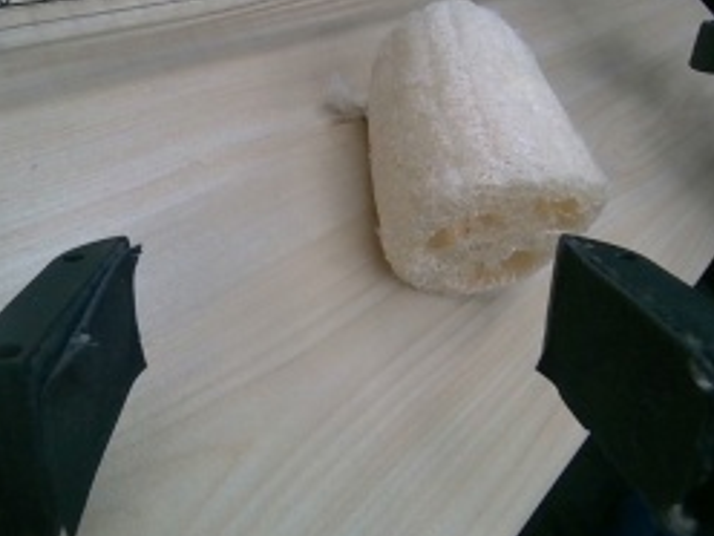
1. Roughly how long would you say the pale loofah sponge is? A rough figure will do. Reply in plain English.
Judging from the image, the pale loofah sponge is about 9 cm long.
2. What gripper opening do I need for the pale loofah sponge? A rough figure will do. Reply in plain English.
Side to side, the width of the pale loofah sponge is about 6 cm.
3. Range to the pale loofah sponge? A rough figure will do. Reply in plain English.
Along the camera's viewing axis, the pale loofah sponge is 16 cm out.
